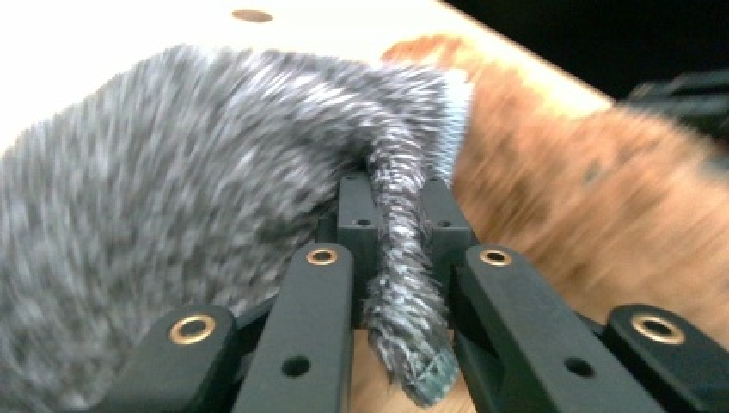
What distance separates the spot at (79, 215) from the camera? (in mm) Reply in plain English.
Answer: Around 101 mm.
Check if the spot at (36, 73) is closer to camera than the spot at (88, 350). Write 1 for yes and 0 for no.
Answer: 0
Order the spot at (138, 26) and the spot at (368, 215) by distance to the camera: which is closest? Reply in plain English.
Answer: That would be the spot at (368, 215).
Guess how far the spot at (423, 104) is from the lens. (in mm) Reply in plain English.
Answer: Roughly 123 mm.
